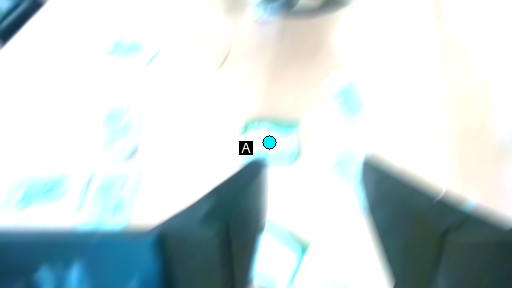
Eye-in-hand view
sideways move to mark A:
left by 23 mm
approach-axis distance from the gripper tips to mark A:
141 mm
